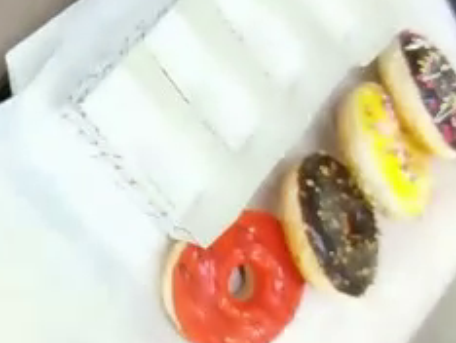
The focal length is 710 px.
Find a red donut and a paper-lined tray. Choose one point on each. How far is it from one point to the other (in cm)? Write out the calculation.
Red donut: pixel (230, 291), depth: about 42.0 cm
Paper-lined tray: pixel (32, 242), depth: about 38.7 cm
Difference in the image plane: about 11.9 cm
Depth difference = 42.0 - 38.7 = 3.3 cm
Distance = sqrt(difference in the image plane^2 + depth difference^2) = sqrt(11.9^2 + 3.3^2) = 12.3 cm
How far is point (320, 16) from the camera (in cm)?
41.2
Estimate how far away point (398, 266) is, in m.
0.47
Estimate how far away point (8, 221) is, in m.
0.38
